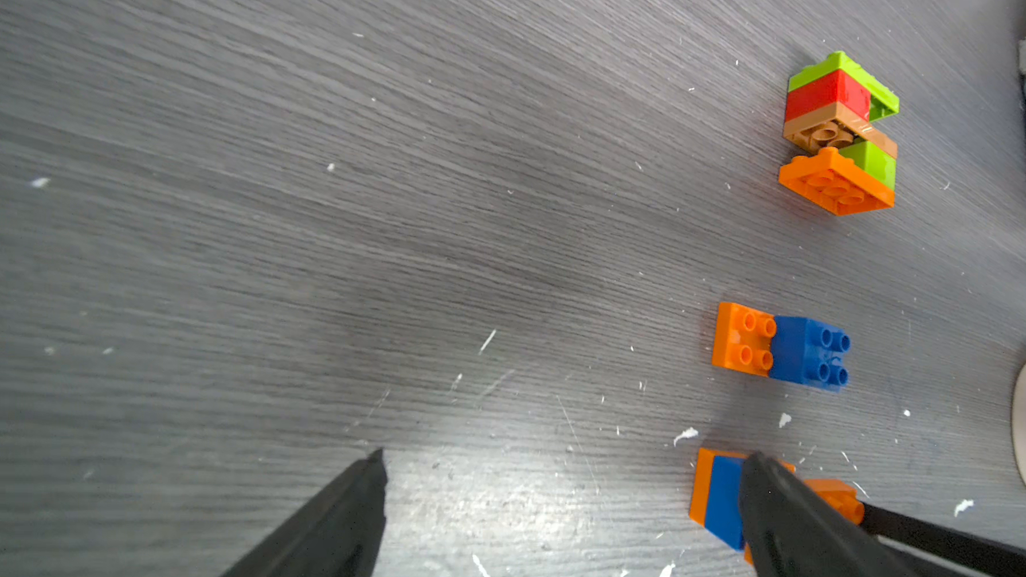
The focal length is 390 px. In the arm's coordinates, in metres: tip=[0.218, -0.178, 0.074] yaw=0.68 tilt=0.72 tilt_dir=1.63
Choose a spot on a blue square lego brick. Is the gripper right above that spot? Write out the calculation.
Blue square lego brick: pixel (812, 345)
Where the gripper would land: (485, 419)
Error right in the picture ≈ 0.160 m
Error up in the picture ≈ 0.021 m
Picture right, in the arm's axes = (cos(yaw), sin(yaw)) = (cos(0.68), sin(0.68)) = (0.778, 0.629)
Picture up, in the arm's axes = (-sin(yaw), cos(yaw)) = (-0.629, 0.778)
Move = error right × picture right + error up × picture up = 0.160 × (0.778, 0.629) + 0.021 × (-0.629, 0.778) = (0.111, 0.117) m
New position = tip + move = (0.218, -0.178) + (0.111, 0.117) = (0.329, -0.061) m
Distance to move = √(0.111² + 0.117²) = 0.161 m
Lined up (within 0.02 m)? 0.161 ≥ 0.02, so no
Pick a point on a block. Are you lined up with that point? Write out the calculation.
Block: pixel (743, 326)
Where the gripper would land: (485, 419)
Error right in the picture ≈ 0.129 m
Error up in the picture ≈ 0.031 m
Picture right, in the arm's axes = (cos(yaw), sin(yaw)) = (cos(0.68), sin(0.68)) = (0.778, 0.629)
Picture up, in the arm's axes = (-sin(yaw), cos(yaw)) = (-0.629, 0.778)
Move = error right × picture right + error up × picture up = 0.129 × (0.778, 0.629) + 0.031 × (-0.629, 0.778) = (0.081, 0.105) m
New position = tip + move = (0.218, -0.178) + (0.081, 0.105) = (0.299, -0.073) m
Distance to move = √(0.081² + 0.105²) = 0.133 m
Lined up (within 0.02 m)? 0.133 ≥ 0.02, so no
